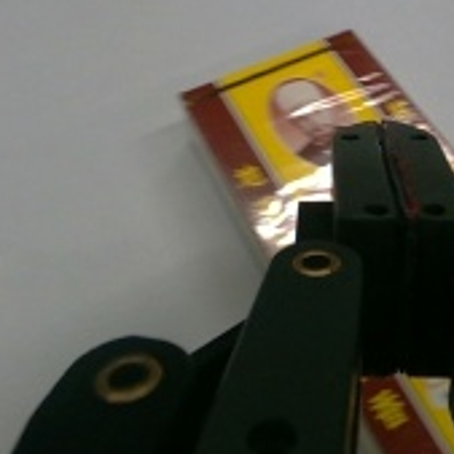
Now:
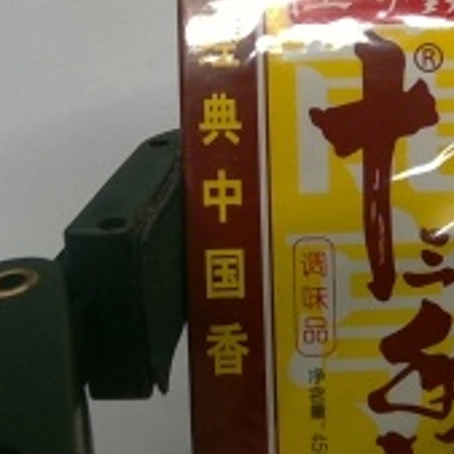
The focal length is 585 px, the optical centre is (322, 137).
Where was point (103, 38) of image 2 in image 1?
out of view
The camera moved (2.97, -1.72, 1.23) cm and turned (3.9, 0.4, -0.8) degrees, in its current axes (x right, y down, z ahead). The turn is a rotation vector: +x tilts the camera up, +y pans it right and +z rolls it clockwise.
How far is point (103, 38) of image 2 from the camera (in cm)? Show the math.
In image 1: out of view, so can't triangulate
Depth by eye ≈ 23.3 cm
